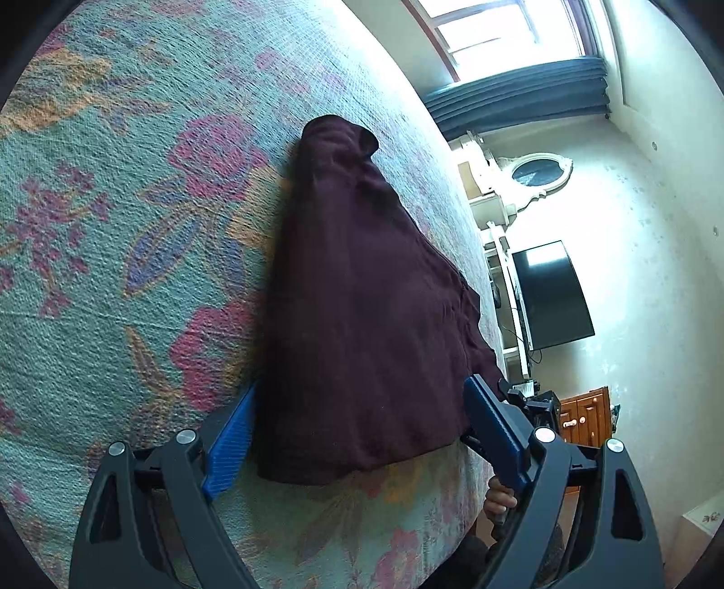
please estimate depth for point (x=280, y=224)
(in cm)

13.1 centimeters.

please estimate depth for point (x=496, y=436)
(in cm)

7.9 centimeters.

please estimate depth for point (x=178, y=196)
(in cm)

7.9 centimeters.

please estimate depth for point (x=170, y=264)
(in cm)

7.8 centimeters.

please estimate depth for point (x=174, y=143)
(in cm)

7.7 centimeters.

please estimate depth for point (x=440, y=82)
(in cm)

218.5 centimeters.

